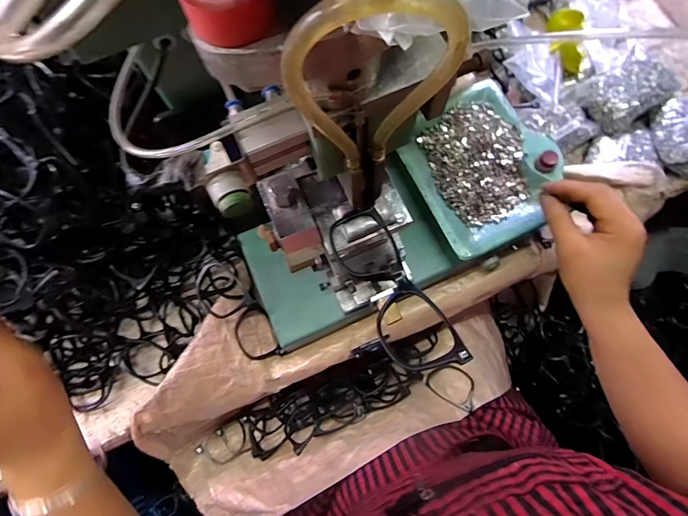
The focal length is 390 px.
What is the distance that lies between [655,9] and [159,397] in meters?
0.864

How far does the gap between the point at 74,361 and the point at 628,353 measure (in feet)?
1.895

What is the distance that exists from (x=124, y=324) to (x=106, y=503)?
22.3 centimetres

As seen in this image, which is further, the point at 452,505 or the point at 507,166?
the point at 507,166

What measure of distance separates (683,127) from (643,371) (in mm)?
333

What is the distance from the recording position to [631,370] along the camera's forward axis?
1.194 ft

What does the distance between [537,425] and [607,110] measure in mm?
422

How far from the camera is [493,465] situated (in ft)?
1.048

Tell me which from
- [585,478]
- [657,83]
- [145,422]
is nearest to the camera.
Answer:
[585,478]

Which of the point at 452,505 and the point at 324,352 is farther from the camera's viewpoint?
the point at 324,352

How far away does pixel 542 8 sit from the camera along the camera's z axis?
58.7cm

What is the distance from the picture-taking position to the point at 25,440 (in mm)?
258

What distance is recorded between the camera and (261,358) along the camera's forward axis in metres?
0.448

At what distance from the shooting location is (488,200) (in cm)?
43.7

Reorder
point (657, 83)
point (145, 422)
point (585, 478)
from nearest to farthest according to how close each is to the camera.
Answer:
point (585, 478) < point (145, 422) < point (657, 83)

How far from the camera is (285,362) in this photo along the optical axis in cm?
45.2

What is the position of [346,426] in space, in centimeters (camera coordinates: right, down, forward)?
(0.3, 22.5, 52.5)

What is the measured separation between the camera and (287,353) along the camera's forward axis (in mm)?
458

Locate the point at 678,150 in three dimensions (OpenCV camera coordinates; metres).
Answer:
(0.413, -0.132, 0.485)

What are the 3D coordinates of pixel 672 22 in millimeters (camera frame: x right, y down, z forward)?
(493, -354, 591)

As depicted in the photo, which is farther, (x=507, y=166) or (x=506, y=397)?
(x=506, y=397)

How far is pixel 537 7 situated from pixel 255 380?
2.182 ft

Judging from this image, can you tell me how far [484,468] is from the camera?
12.61 inches
